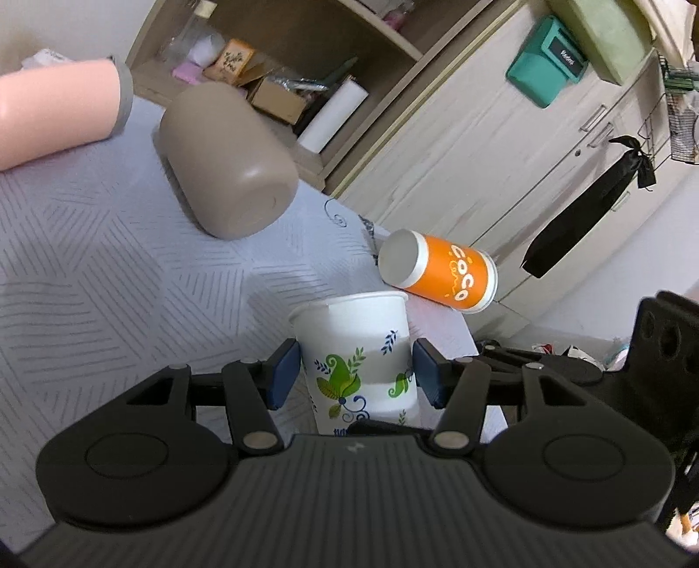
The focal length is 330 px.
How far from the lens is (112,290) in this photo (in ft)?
0.419

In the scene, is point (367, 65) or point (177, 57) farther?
point (367, 65)

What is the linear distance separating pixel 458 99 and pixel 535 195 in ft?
1.149

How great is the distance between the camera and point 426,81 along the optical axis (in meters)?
0.509

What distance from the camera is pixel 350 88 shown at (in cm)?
58.7

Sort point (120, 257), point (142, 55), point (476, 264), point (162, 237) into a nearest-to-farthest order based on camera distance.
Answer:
point (120, 257)
point (162, 237)
point (476, 264)
point (142, 55)

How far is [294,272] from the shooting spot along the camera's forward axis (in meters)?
0.240

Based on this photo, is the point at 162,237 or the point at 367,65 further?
the point at 367,65

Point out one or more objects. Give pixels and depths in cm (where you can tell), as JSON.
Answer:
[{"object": "grey patterned tablecloth", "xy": [109, 261], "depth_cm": 13.4}, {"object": "white floral paper cup", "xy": [356, 354], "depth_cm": 12.8}, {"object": "pink bottle", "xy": [57, 109]}, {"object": "orange cup", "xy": [441, 271], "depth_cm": 31.5}, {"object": "taupe tumbler", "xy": [227, 161], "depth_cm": 16.7}]

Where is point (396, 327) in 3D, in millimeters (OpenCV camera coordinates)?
(18, 26, 136)

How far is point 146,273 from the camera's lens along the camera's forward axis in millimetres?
149

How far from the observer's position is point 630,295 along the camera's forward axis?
91.9 cm

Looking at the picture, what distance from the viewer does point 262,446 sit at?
58 mm

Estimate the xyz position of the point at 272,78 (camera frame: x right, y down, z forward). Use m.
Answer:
(-0.187, -0.431, 0.631)

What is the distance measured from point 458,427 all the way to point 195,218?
202 millimetres

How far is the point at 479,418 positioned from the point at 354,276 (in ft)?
0.761

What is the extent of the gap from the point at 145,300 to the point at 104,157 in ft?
0.388

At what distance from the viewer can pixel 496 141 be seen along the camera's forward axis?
0.587 m
